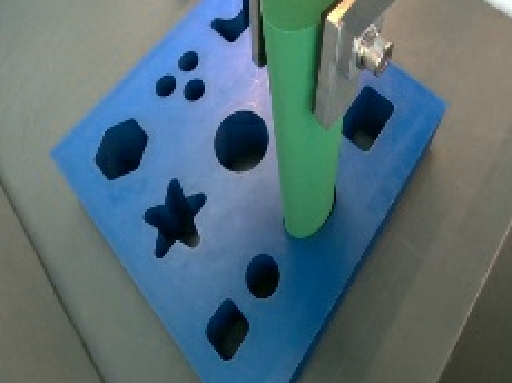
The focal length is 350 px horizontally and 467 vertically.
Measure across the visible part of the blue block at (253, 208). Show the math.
True size ~ 23.2 cm
Edge pixels: (91, 113), (354, 268)
Apparent size = sqrt((354 - 91)**2 + (268 - 113)**2) = 305 px
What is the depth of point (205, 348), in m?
0.21
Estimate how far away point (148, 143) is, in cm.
27.8
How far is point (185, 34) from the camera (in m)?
0.32
